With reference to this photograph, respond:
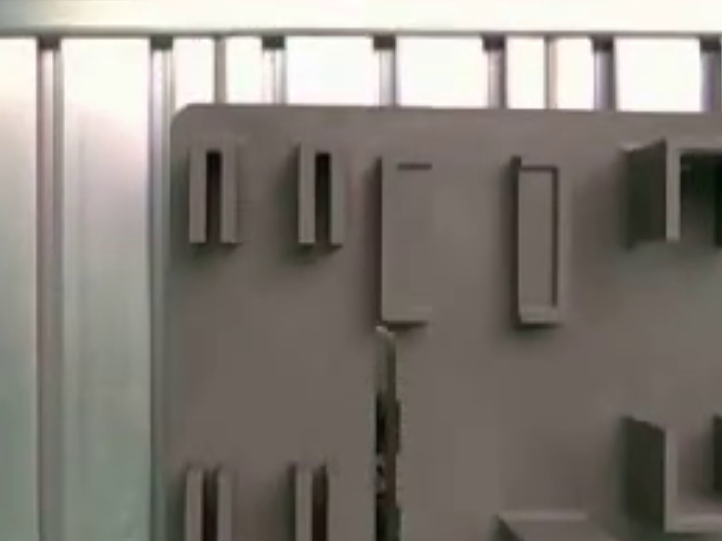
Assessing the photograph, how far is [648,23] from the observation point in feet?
1.314

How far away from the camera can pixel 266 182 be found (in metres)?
0.382

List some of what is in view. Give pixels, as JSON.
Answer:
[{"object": "ram", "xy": [388, 469]}]

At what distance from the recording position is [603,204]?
39.2cm

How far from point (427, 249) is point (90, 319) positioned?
0.392 ft

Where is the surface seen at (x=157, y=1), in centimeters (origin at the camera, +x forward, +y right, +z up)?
(38.5, -7.2, 9.5)

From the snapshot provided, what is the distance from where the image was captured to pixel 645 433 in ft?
1.223

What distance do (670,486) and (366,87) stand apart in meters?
0.168

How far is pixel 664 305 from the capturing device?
393 millimetres

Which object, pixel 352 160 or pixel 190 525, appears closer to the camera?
pixel 190 525

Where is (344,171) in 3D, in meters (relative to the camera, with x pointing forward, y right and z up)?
(0.382, -0.006, 0.034)

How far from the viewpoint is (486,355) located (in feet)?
1.272

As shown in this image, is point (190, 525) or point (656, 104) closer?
point (190, 525)

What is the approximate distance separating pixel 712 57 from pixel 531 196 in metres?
0.090

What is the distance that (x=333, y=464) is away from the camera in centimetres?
38.0

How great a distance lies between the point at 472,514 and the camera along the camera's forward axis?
15.27 inches

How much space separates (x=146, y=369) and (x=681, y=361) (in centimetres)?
18.8

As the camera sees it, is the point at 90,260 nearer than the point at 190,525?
No
